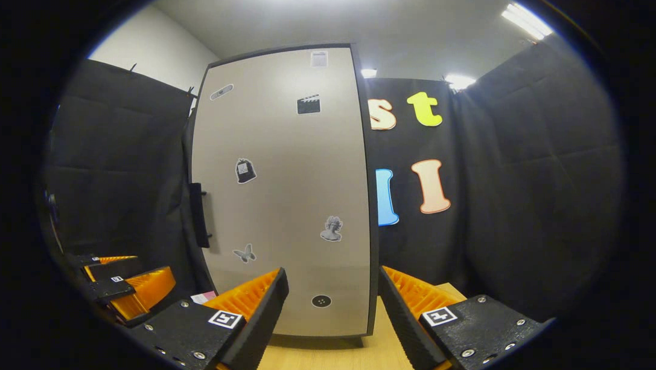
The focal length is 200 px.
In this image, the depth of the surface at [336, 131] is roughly 13.4 inches.
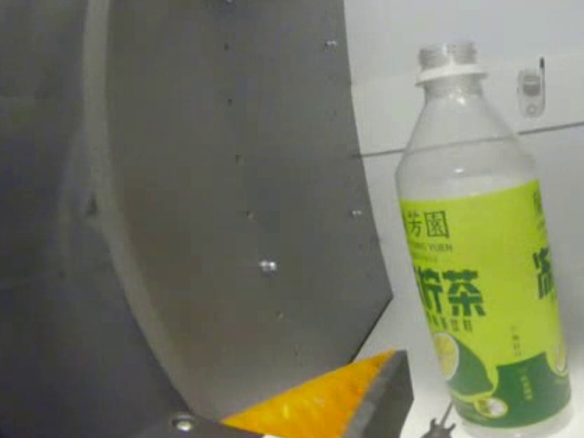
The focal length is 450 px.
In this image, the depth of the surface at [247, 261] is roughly 10.0 inches.
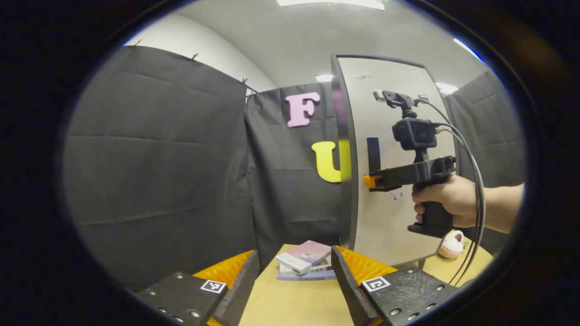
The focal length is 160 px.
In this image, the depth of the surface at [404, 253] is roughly 14.6 inches.
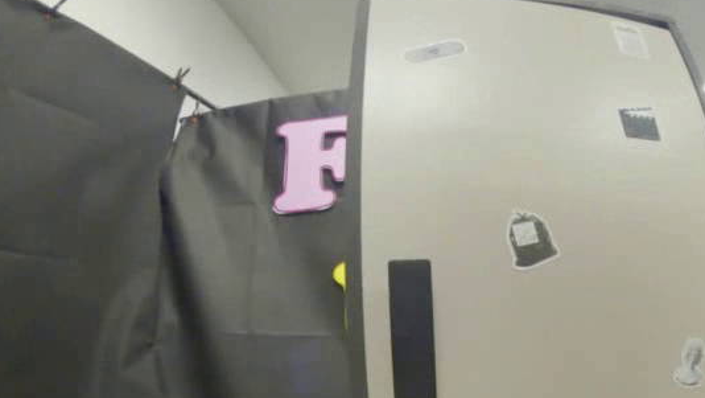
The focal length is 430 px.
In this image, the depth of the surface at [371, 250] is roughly 14.0 inches.
